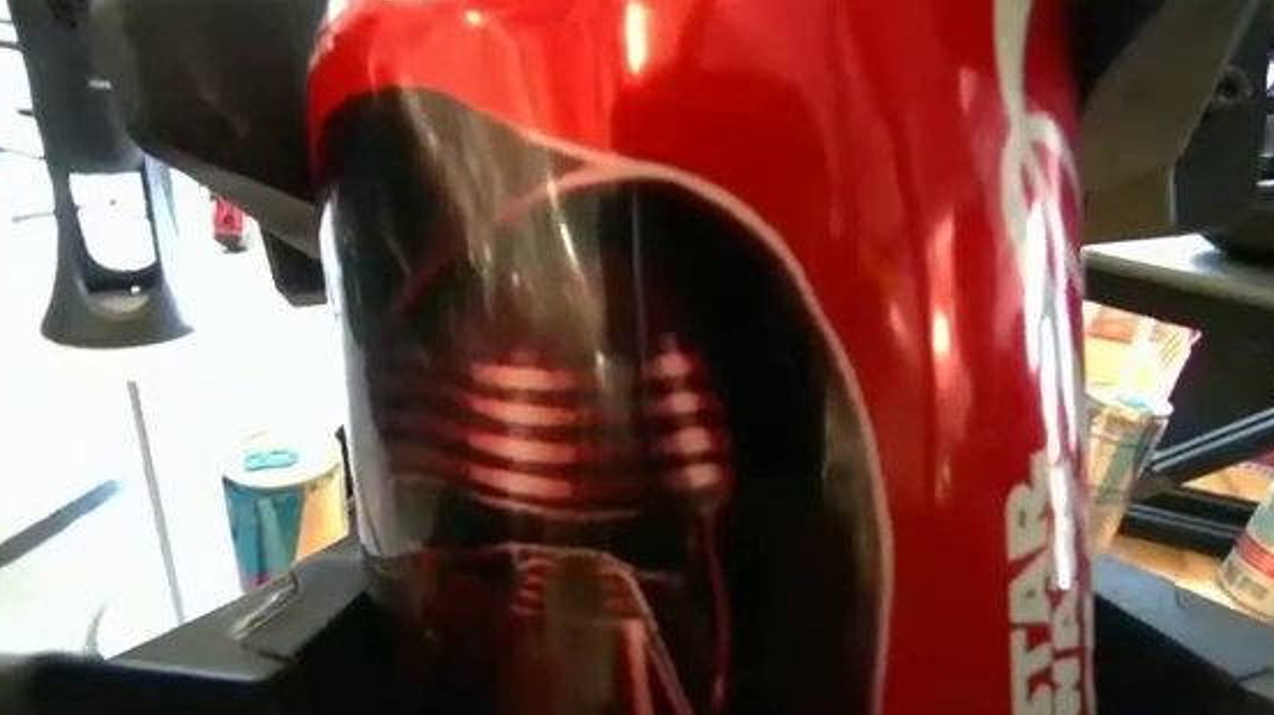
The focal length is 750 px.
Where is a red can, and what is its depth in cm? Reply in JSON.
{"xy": [698, 174], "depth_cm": 6.0}
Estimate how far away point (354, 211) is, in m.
0.07
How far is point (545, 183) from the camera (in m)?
0.06
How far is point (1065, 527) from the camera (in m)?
0.06
